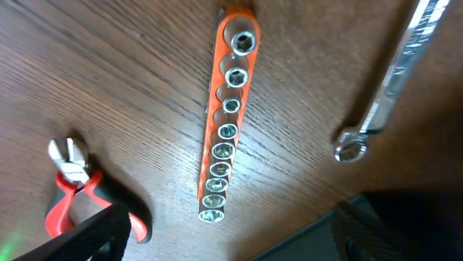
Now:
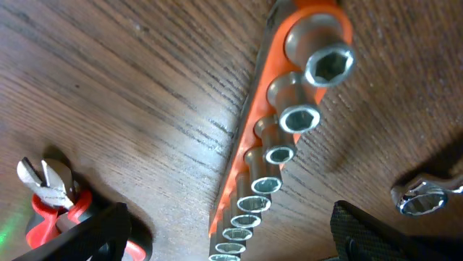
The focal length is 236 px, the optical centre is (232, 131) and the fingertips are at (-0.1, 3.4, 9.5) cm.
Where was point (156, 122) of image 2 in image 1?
[151, 102]
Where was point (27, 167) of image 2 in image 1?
[56, 146]
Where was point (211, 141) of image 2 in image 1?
[191, 114]
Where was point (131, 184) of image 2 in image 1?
[133, 161]
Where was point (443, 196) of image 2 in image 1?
[363, 142]
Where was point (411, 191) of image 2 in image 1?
[341, 141]
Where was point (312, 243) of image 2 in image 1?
[286, 209]
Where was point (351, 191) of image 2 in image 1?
[301, 150]
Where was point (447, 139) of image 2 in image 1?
[352, 99]
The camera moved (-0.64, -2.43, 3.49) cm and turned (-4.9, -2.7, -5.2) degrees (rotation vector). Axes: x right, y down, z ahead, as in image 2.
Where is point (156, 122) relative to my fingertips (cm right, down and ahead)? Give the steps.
Same point in image 1: (151, 102)
Lens distortion: small
Corrected for the turn = (151, 102) rotated by (4.9, 2.7, 5.2) degrees = (166, 75)
Parallax in y = 75 - 122 = -47 px
Pixels from centre = 75 - 131 = -56 px
Depth = (focal length * move down - pixels from centre * move ahead) / parallax = (236 * (-2.43) - (-56) * 3.49) / (-47) = (-573.48 - (-195.44)) / (-47) = -378.04 / (-47) = 8.0 cm
Right of the camera = (x - centre x) * depth / focal length = (156 - 232) * 8.0 / 236 = -2.6 cm
Down from the camera = (y - centre y) * depth / focal length = (122 - 131) * 8.0 / 236 = -0.3 cm
From the fingertips = (right, down, depth) - fingertips = (-2.6, -0.3, 8.0) - (-0.1, 3.4, 9.5) = (-2.5, -3.7, -1.5) cm
Would the fingertips close on that exact spot? no
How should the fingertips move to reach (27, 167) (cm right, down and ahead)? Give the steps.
Same point in image 1: (56, 146)
Lens distortion: small
Corrected for the turn = (56, 146) rotated by (4.9, 2.7, 5.2) degrees = (73, 111)
Parallax in y = 111 - 167 = -56 px
Pixels from centre = 111 - 131 = -20 px
Depth = (focal length * move down - pixels from centre * move ahead) / parallax = (236 * (-2.43) - (-20) * 3.49) / (-56) = (-573.48 - (-69.8)) / (-56) = -503.68 / (-56) = 9.0 cm
Right of the camera = (x - centre x) * depth / focal length = (27 - 232) * 9.0 / 236 = -7.8 cm
Down from the camera = (y - centre y) * depth / focal length = (167 - 131) * 9.0 / 236 = 1.4 cm
From the fingertips = (right, down, depth) - fingertips = (-7.8, 1.4, 9.0) - (-0.1, 3.4, 9.5) = (-7.7, -2.0, -0.5) cm
Would the fingertips close on that exact spot? no
